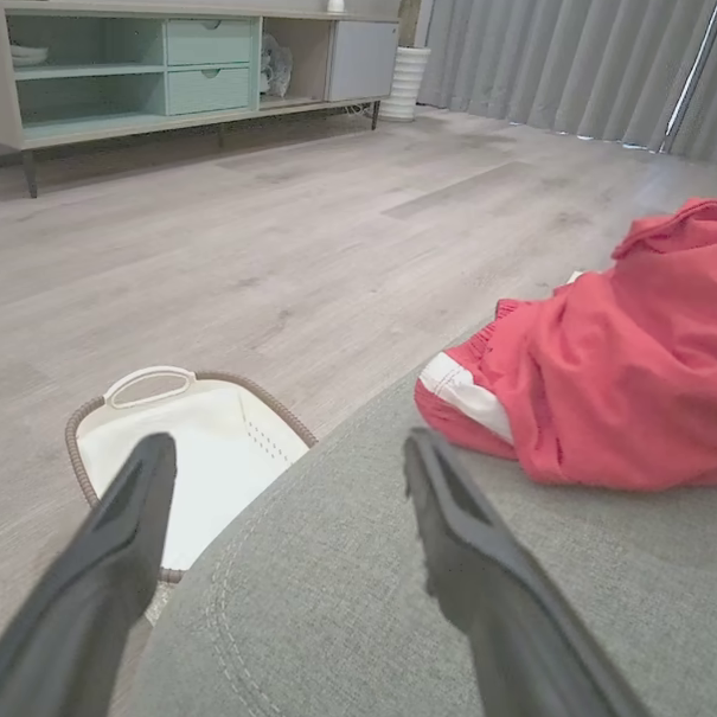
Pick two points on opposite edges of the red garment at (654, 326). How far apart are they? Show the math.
Real span ~ 13.0 cm
Edge pixels: (628, 233), (699, 483)
Span in the image = sqrt((699 - 628)**2 + (483 - 233)**2) = 260 px
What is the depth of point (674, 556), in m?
0.25
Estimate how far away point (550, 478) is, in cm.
27.4
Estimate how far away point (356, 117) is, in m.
3.24
